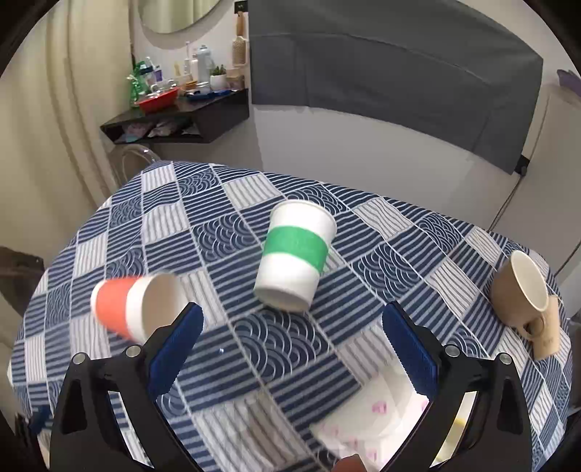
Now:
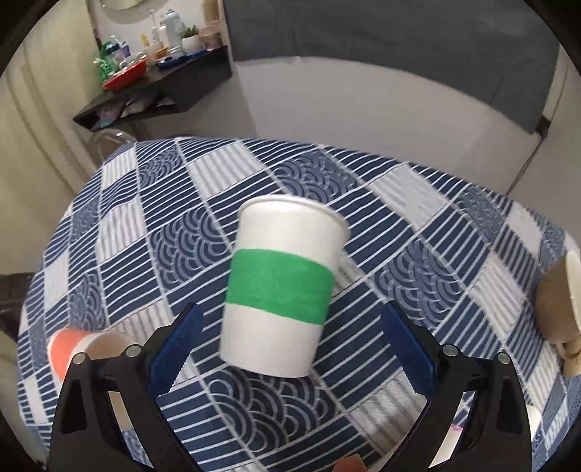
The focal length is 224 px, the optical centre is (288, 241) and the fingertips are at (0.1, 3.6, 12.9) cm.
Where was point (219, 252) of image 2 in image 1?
[249, 242]
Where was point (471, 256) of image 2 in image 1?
[428, 258]
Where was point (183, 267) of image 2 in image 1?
[221, 249]
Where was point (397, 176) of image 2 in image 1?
[374, 205]
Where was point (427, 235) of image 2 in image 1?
[393, 243]
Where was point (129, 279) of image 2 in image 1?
[174, 255]
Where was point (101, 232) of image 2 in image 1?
[145, 222]
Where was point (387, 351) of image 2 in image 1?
[363, 309]
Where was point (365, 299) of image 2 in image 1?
[347, 276]
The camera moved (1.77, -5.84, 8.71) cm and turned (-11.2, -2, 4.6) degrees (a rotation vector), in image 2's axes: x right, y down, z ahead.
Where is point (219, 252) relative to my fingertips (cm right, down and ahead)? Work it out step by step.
Same point in image 1: (249, 242)
Lens distortion: small
Without the rotation = (249, 242) rotated by (11.2, 2, -4.6) degrees = (255, 201)
Shift in y = 201 - 252 = -51 px
Pixels from centre = 201 - 241 = -40 px
Depth = (focal length × move down - pixels from centre × move ahead) / shift = (224 × (-5.84) - (-40) × 8.71) / (-51) = (-1308.16 - (-348.4)) / (-51) = -959.76 / (-51) = 18.8 cm
Right of the camera ≈ -6.1 cm
Down from the camera ≈ 0.9 cm
From the fingertips = (right, down, depth) - fingertips = (-6.1, 0.9, 18.8) - (0.1, 3.6, 12.9) = (-6.2, -2.7, 5.9) cm
Would closing now pinch that exact spot? no
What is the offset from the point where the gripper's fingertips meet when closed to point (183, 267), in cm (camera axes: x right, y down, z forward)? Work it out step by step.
Same point in image 1: (221, 249)
Lens distortion: small
Without the rotation = (221, 249) rotated by (11.2, 2, -4.6) degrees = (228, 210)
Shift in y = 210 - 267 = -57 px
Pixels from centre = 210 - 241 = -31 px
Depth = (focal length × move down - pixels from centre × move ahead) / shift = (224 × (-5.84) - (-31) × 8.71) / (-57) = (-1308.16 - (-270.01)) / (-57) = -1038.15 / (-57) = 18.2 cm
Right of the camera ≈ -9.4 cm
Down from the camera ≈ 2.3 cm
From the fingertips = (right, down, depth) - fingertips = (-9.4, 2.3, 18.2) - (0.1, 3.6, 12.9) = (-9.5, -1.3, 5.3) cm
Would closing now pinch that exact spot? no
